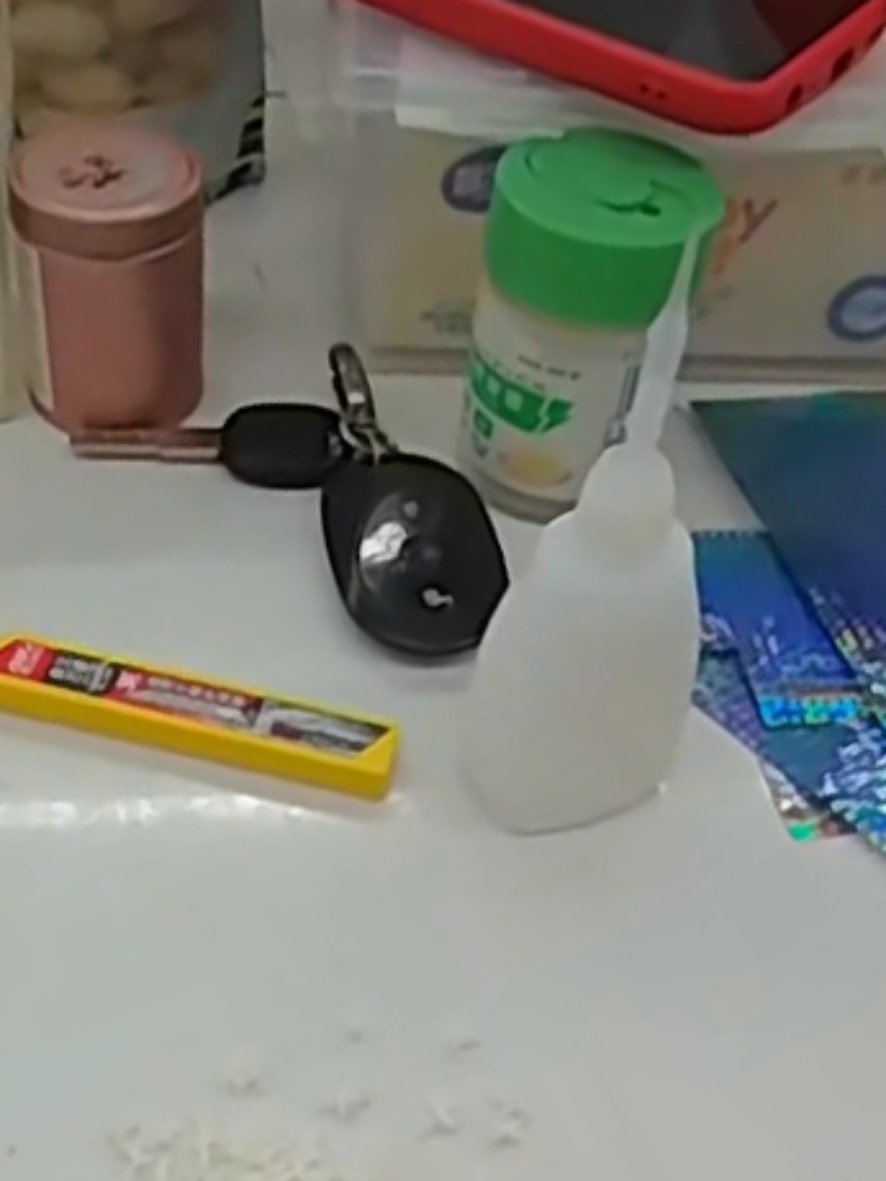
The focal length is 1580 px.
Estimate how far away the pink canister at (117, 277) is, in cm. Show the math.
Edges: (102, 120), (117, 429)
Real size ≈ 7.5 cm
Size in pixels = √((117 − 102)² + (429 − 120)²) = 309 px
Depth = focal length × real size ÷ size in pixels = 1580 × 7.5 ÷ 309 = 38.3 cm
